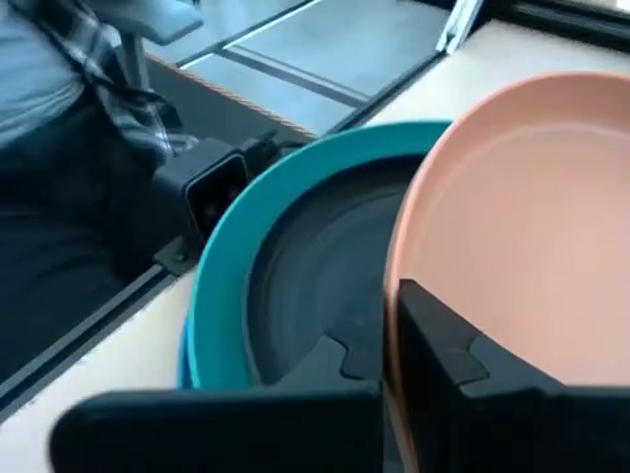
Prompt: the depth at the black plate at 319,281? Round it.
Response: 0.21 meters.

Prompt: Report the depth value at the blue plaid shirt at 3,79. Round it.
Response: 0.48 meters.

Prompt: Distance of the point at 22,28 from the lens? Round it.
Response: 0.50 meters.

